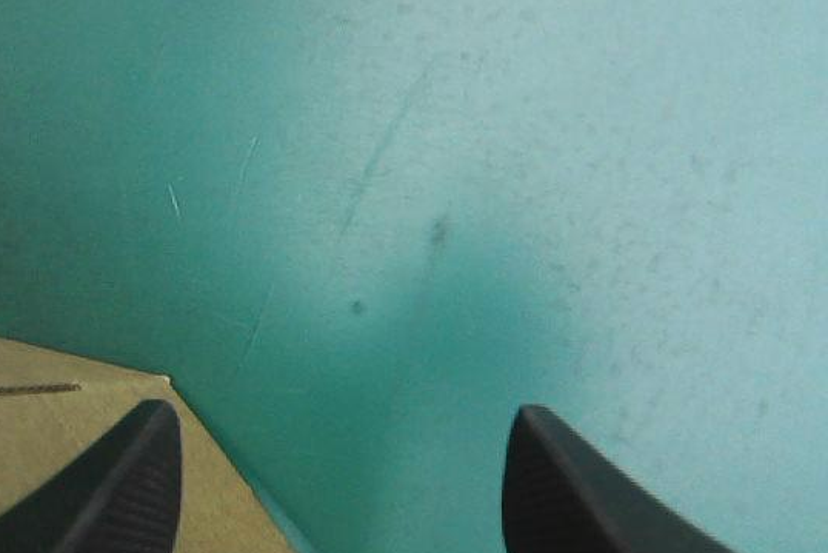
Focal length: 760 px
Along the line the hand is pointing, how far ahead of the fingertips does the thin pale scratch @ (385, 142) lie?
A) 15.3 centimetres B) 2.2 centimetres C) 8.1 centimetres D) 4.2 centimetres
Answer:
A)
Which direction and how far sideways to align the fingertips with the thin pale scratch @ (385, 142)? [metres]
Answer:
Right by 0.016 metres.
